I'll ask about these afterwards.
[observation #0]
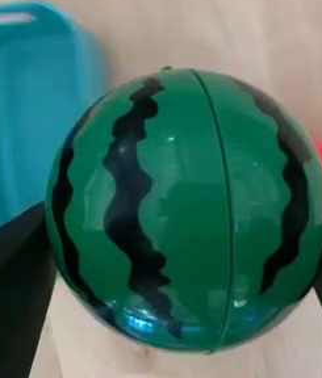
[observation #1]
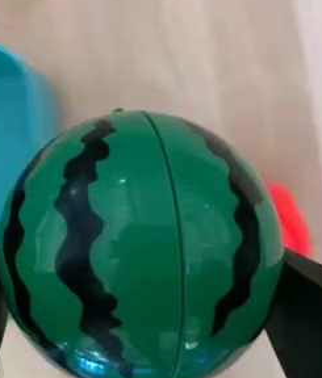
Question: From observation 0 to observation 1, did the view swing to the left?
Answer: no

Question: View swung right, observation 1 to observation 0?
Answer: no

